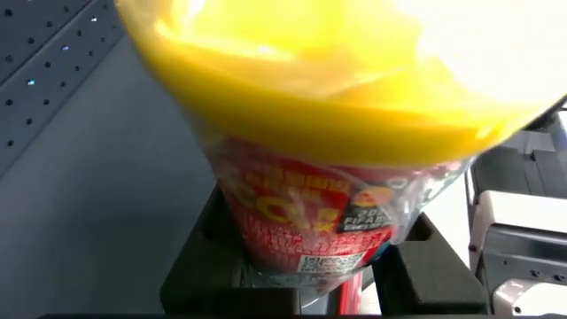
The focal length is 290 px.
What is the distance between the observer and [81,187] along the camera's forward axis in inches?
9.54

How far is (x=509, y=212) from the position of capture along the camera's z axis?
0.380 meters

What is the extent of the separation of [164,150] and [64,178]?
8.4 centimetres

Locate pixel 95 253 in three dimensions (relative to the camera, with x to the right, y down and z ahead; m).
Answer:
(-0.140, 0.065, 0.214)

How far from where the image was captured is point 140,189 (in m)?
0.243

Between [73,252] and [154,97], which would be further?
[154,97]

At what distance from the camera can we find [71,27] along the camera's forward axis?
292 millimetres

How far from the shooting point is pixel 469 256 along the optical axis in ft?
1.311

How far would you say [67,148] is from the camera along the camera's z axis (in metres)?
0.262

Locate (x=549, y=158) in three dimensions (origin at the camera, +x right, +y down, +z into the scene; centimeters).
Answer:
(39.6, -1.3, 43.6)

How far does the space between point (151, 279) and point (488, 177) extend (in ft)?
1.465

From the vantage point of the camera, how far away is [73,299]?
0.198 metres

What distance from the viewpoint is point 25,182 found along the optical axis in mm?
243

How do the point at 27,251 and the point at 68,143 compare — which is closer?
the point at 27,251

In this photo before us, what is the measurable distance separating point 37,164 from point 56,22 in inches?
5.43

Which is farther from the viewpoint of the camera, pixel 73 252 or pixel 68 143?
pixel 68 143

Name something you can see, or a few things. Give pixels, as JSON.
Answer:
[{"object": "can", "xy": [309, 213]}]

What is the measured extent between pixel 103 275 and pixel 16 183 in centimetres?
12.0
